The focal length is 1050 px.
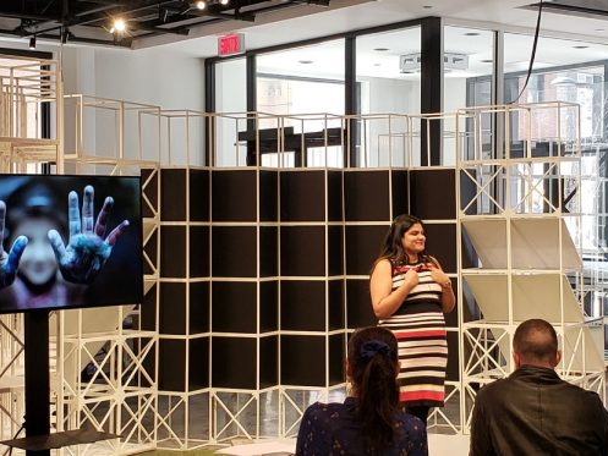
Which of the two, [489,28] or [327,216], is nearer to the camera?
[327,216]

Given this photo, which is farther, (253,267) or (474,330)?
(474,330)

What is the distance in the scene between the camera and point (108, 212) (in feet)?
15.1

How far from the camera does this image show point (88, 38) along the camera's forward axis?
1071 centimetres

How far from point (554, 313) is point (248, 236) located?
2.04 m

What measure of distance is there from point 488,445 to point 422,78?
6541mm

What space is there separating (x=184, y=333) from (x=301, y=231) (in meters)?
1.01

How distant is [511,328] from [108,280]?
2998 millimetres

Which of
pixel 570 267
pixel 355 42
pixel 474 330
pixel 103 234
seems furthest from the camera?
pixel 355 42

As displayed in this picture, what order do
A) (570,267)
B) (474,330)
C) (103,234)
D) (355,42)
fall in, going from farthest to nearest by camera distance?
(355,42)
(474,330)
(570,267)
(103,234)

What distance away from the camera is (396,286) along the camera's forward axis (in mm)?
4947

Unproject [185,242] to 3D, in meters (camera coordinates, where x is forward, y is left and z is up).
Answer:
(6.84, 0.77, -0.10)

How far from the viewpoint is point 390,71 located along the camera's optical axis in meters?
9.65

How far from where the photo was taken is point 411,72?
9426 millimetres

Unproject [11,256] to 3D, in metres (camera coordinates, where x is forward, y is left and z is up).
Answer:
(4.27, 1.17, -0.11)

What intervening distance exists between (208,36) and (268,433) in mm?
4607

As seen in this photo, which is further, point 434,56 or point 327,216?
point 434,56

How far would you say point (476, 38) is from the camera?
9.37m

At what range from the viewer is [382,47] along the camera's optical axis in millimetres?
9661

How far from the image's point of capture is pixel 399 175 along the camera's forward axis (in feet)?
22.8

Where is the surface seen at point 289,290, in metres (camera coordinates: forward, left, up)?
(6.95, 0.10, -0.41)

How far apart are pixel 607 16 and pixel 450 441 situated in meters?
5.07

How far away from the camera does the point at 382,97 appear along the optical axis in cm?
978
